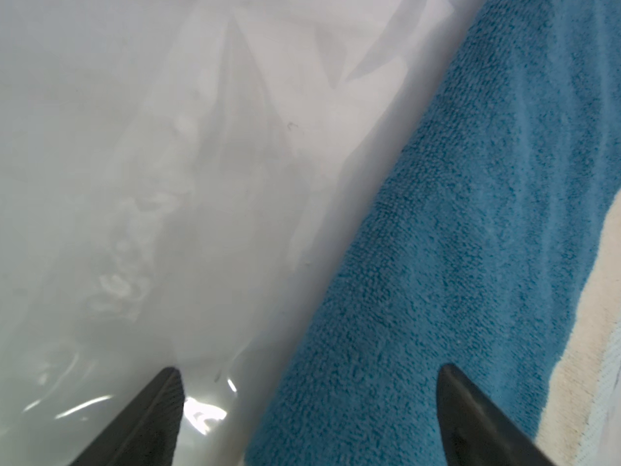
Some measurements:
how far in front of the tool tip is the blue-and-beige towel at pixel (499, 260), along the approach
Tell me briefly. Roughly 4.6 centimeters ahead of the tips.
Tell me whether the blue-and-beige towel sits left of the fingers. No
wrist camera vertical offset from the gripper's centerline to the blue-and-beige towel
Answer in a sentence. It's 0.3 centimeters up.
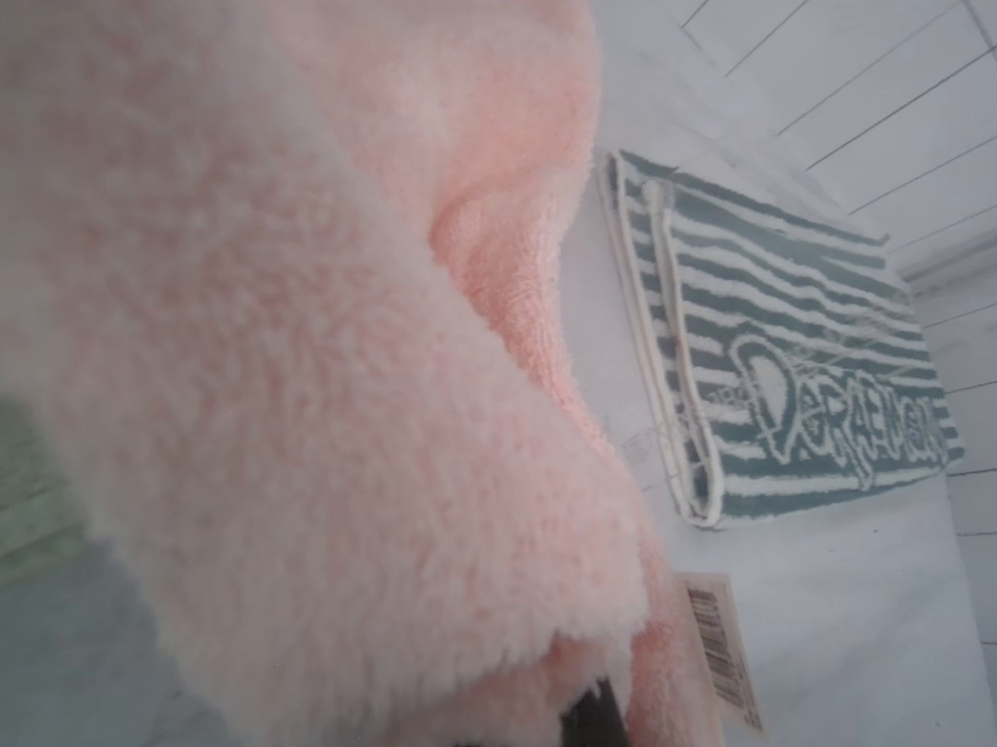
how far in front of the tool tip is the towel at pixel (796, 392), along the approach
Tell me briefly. Roughly 17.7 centimeters ahead of the tips.
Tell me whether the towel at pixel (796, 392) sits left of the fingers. No
